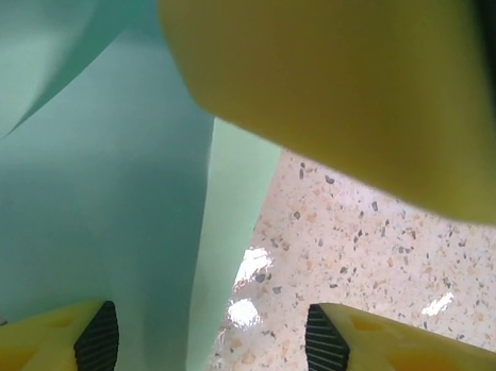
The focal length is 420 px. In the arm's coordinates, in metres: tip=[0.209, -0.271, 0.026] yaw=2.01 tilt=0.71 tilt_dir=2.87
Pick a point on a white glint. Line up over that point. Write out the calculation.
White glint: pixel (243, 314)
Going straight down, the gripper lands at: (179, 302)
Gap right in the image ≈ 0.020 m
Gap up in the image ≈ -0.005 m
Image right, in the arm's axes = (cos(yaw), sin(yaw)) = (cos(2.01), sin(2.01)) = (-0.425, 0.905)
Image up, in the arm's axes = (-sin(yaw), cos(yaw)) = (-0.905, -0.425)
Move = gap right × image right + gap up × image up = 0.020 × (-0.425, 0.905) + (-0.005) × (-0.905, -0.425) = (-0.004, 0.020) m
Target = tip + move = (0.209, -0.271) + (-0.004, 0.020) = (0.205, -0.251) m
Length of the move = √((-0.004)² + 0.020²) = 0.02040 m
Already lined up (within 0.02 m)? 0.02040 ≥ 0.02, so no
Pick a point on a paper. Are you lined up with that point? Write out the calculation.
Paper: pixel (82, 207)
Going straight down, the gripper lands at: (179, 302)
Gap right in the image ≈ -0.025 m
Gap up in the image ≈ 0.026 m
Image right, in the arm's axes = (cos(yaw), sin(yaw)) = (cos(2.01), sin(2.01)) = (-0.425, 0.905)
Image up, in the arm's axes = (-sin(yaw), cos(yaw)) = (-0.905, -0.425)
Move = gap right × image right + gap up × image up = -0.025 × (-0.425, 0.905) + 0.026 × (-0.905, -0.425) = (-0.013, -0.034) m
Target = tip + move = (0.209, -0.271) + (-0.013, -0.034) = (0.196, -0.305) m
Length of the move = √((-0.013)² + (-0.034)²) = 0.036 m
Lined up (within 0.02 m)? 0.036 ≥ 0.02, so no
